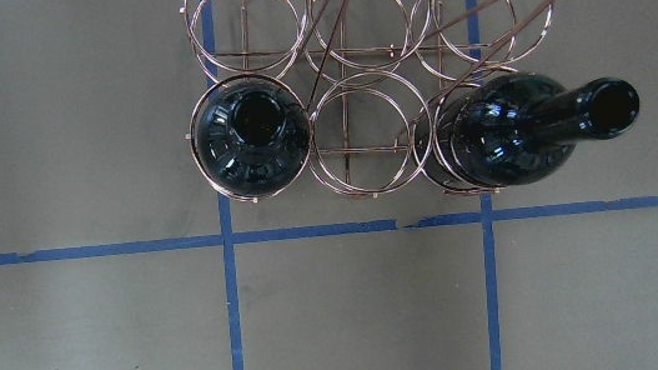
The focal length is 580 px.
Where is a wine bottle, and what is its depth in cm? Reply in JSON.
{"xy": [512, 130], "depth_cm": 34.7}
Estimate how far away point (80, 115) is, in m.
0.516
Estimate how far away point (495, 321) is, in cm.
53.5
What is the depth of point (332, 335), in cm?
53.2
